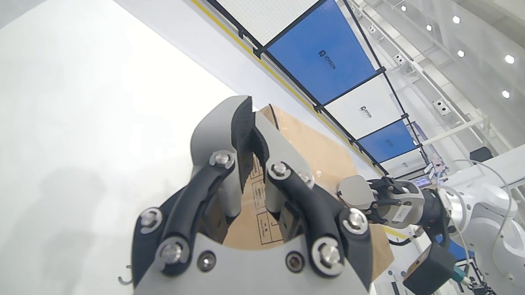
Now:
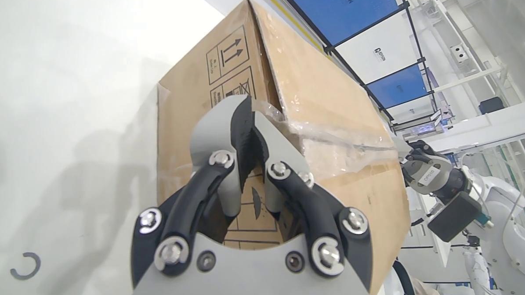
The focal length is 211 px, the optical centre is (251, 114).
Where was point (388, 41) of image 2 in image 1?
[371, 100]
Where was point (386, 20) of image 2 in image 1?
[367, 82]
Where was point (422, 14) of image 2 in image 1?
[401, 73]
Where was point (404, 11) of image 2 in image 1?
[381, 74]
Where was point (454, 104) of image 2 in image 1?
[446, 156]
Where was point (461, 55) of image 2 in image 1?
[444, 108]
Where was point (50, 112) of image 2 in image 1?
[142, 170]
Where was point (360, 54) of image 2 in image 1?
[347, 112]
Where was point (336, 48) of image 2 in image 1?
[325, 106]
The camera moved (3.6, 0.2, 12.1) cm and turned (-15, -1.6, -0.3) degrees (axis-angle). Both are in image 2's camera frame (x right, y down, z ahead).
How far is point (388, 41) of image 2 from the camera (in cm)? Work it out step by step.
Match in image 1: (371, 100)
Lens distortion: small
Without the rotation = (371, 100) rotated by (15, 1.6, 0.3) degrees = (386, 42)
Shift in x = 386 − 388 = -2 px, too small to triangulate
Depth by eye ≈ 301.8 cm
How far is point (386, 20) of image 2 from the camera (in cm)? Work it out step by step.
Match in image 1: (367, 82)
Lens distortion: small
Without the rotation = (367, 82) rotated by (15, 1.6, 0.3) degrees = (385, 21)
Shift in x = 385 − 386 = -1 px, too small to triangulate
Depth by eye ≈ 269.3 cm
